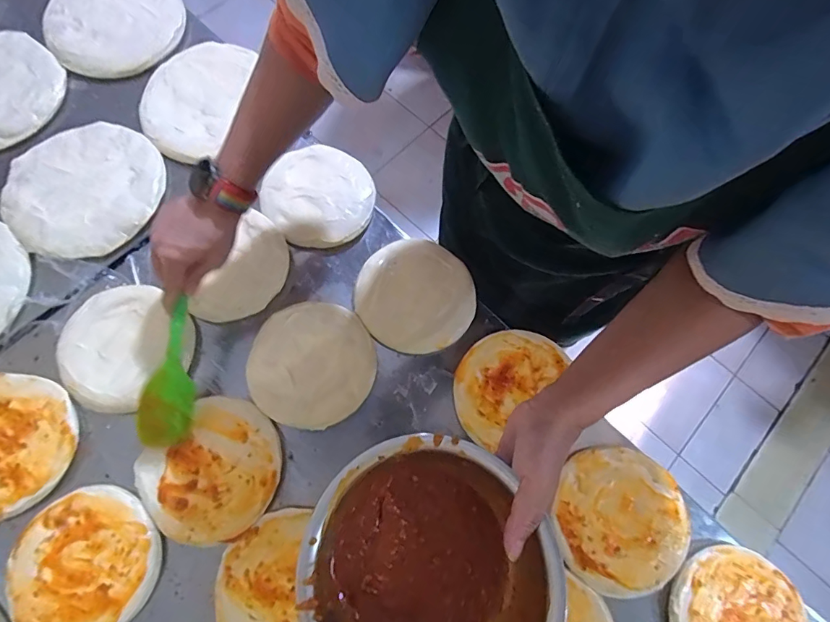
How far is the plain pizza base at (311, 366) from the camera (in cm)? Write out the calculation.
Opposite edges: (245, 366), (377, 366)
True size ≈ 15.5 cm
Size in the image = 377 - 245 = 132 px
Focal length ≈ 450 px
Distance = focal length × true size / size in the image = 450 × 15.5 / 132 = 52.8 cm
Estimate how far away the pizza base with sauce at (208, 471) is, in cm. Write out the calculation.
Opposite edges: (156, 526), (272, 422)
True size ≈ 17.1 cm
Size in the image = √((272 - 156)² + (526 - 422)²) = 156 px
Distance = focal length × true size / size in the image = 450 × 17.1 / 156 = 49.3 cm
